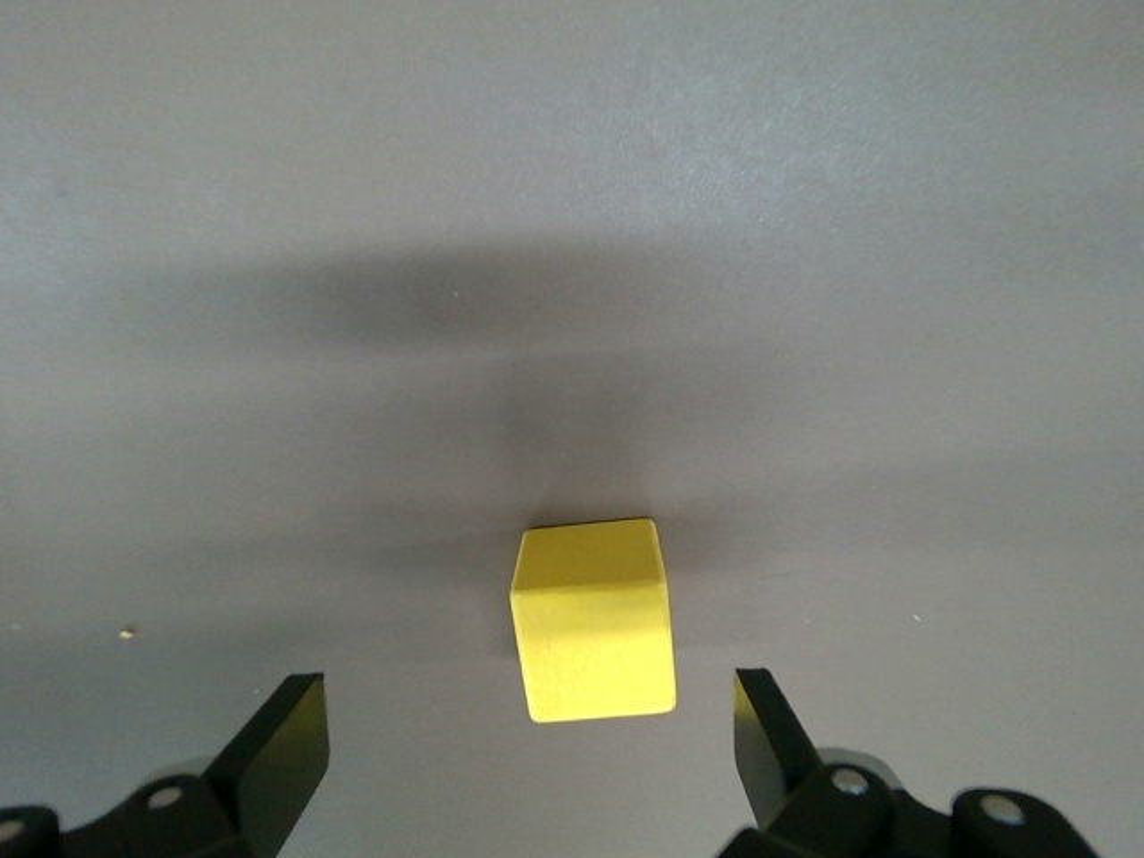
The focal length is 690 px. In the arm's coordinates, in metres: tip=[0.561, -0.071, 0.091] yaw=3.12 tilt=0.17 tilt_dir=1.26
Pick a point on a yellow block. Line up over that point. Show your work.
Yellow block: pixel (594, 619)
Going straight down, the gripper lands at: (553, 546)
Error right in the image ~ 0.014 m
Error up in the image ~ -0.016 m
Image right, in the arm's axes = (cos(yaw), sin(yaw)) = (cos(3.12), sin(3.12)) = (-1.000, 0.022)
Image up, in the arm's axes = (-sin(yaw), cos(yaw)) = (-0.022, -1.000)
Move = error right * image right + error up * image up = 0.014 * (-1.000, 0.022) + (-0.016) * (-0.022, -1.000) = (-0.014, 0.016) m
Goal = tip + move = (0.561, -0.071) + (-0.014, 0.016) = (0.547, -0.055) m
Length of the move = sqrt((-0.014)**2 + 0.016**2) = 0.021 m
Already lined up (within 0.02 m)? 0.021 >= 0.02, so no
